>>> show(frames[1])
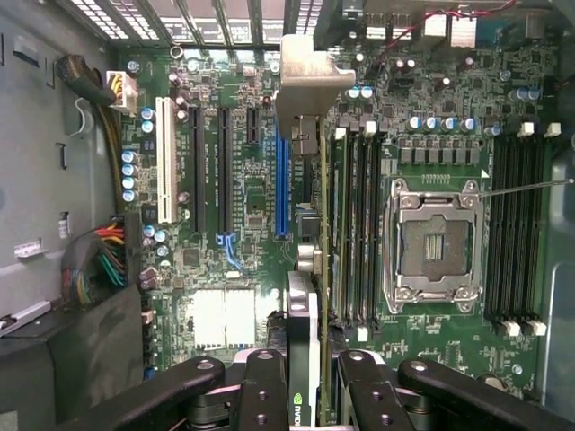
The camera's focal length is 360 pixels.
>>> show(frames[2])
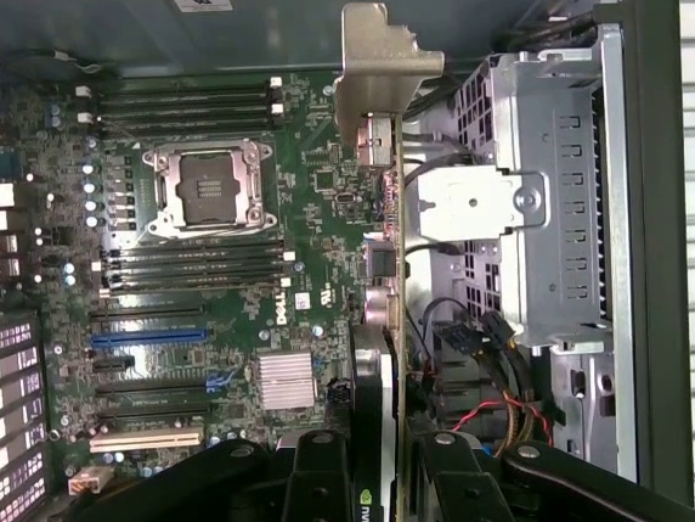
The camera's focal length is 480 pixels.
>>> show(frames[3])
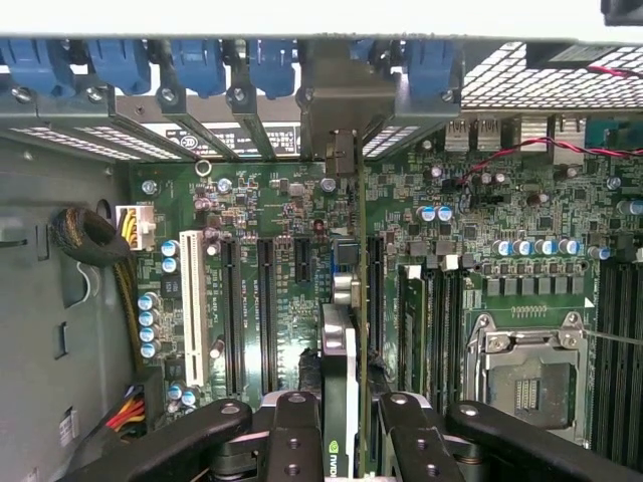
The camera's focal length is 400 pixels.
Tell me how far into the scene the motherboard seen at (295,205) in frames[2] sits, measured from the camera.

38.9 centimeters

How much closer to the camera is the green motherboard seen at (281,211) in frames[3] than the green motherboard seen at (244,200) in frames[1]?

3.5 centimeters

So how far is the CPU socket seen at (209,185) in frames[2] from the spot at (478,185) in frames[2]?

20.8 centimeters

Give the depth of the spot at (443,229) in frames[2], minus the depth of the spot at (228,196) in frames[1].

5.6 centimeters

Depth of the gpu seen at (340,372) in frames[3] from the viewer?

13.9 centimeters

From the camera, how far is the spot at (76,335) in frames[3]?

17.9 centimeters

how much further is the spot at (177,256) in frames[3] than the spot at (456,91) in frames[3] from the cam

10.5 centimeters

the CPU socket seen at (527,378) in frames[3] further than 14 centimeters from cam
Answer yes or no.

Yes

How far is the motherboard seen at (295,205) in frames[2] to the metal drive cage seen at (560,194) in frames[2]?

19.9 centimeters

